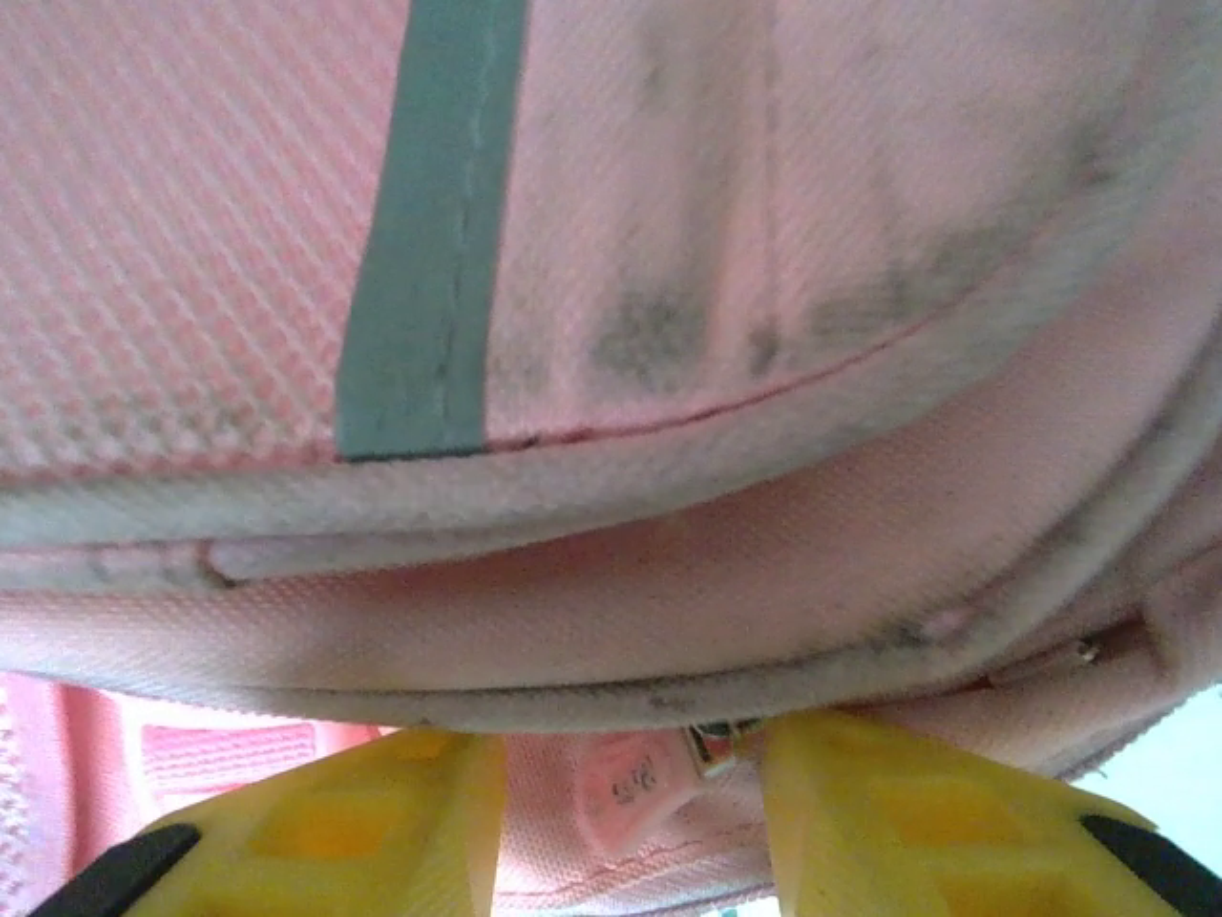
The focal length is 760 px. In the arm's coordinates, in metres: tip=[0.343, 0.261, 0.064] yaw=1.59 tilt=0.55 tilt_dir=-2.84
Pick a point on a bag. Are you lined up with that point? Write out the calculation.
Bag: at (575, 371)
Where the gripper would land: (627, 745)
Gap right in the image ≈ 0.003 m
Gap up in the image ≈ 0.039 m
Image right, in the arm's axes = (cos(yaw), sin(yaw)) = (cos(1.59), sin(1.59)) = (-0.019, 1.000)
Image up, in the arm's axes = (-sin(yaw), cos(yaw)) = (-1.000, -0.019)
Move = gap right × image right + gap up × image up = 0.003 × (-0.019, 1.000) + 0.039 × (-1.000, -0.019) = (-0.039, 0.002) m
Goal = tip + move = (0.343, 0.261) + (-0.039, 0.002) = (0.304, 0.263) m
Length of the move = √((-0.039)² + 0.002²) = 0.039 m
Lined up (within 0.02 m)? 0.039 ≥ 0.02, so no
